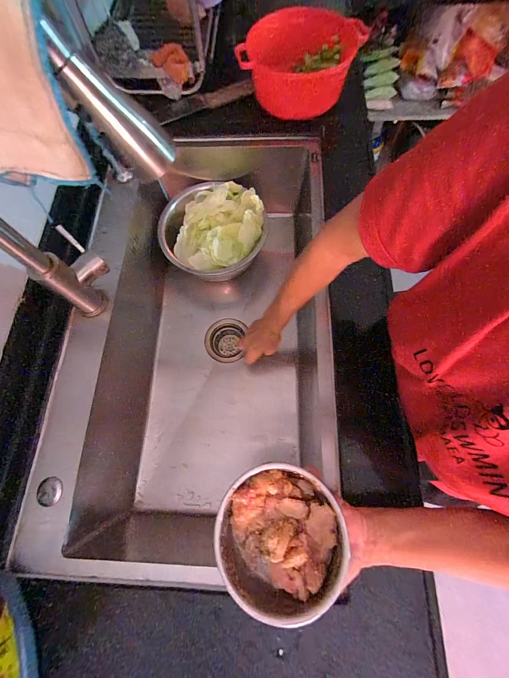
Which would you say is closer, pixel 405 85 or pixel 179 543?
pixel 179 543

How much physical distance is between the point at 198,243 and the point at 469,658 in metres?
2.247

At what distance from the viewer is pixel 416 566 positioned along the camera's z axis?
0.965ft

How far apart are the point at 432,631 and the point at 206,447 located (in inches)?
17.35

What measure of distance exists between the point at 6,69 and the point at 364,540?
1.674 ft

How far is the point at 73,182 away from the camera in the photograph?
27.4 centimetres

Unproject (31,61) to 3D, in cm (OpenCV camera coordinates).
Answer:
(-14.8, -18.4, 18.4)

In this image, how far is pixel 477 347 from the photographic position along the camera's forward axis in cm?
21.0

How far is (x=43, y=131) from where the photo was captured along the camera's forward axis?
0.227m

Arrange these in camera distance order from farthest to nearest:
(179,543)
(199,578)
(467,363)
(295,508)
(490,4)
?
(490,4) > (179,543) > (199,578) > (295,508) > (467,363)

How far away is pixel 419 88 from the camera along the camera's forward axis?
110.8 centimetres

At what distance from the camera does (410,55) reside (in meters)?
1.046

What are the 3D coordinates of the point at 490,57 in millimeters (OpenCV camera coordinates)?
(898, -1071, 1053)

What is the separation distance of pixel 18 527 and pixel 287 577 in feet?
1.313

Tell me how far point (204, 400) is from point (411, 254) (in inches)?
19.80

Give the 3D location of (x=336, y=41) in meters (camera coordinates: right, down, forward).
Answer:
(0.176, -0.637, 0.593)

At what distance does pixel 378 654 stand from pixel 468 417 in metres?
0.378

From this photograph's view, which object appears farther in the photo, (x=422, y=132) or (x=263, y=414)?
(x=422, y=132)

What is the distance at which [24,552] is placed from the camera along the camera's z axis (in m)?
0.385

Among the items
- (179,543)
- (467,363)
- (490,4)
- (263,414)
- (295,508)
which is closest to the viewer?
(467,363)

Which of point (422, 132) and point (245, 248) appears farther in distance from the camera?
point (422, 132)

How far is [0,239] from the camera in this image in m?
0.319

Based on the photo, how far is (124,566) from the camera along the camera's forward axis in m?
0.367
